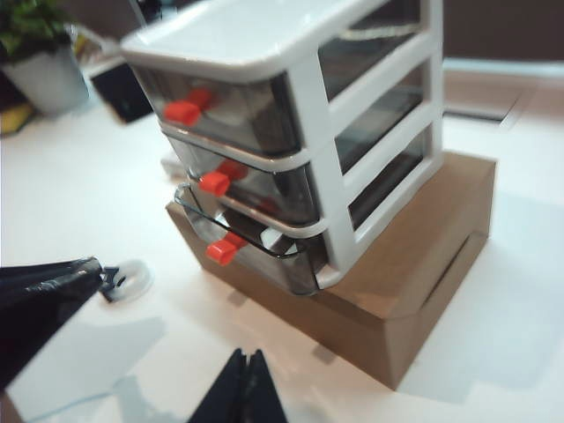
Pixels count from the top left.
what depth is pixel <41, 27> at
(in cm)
78.6
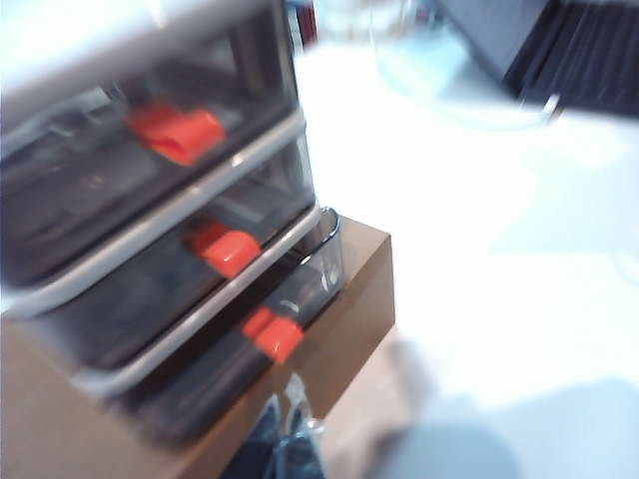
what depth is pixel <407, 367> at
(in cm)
31.4
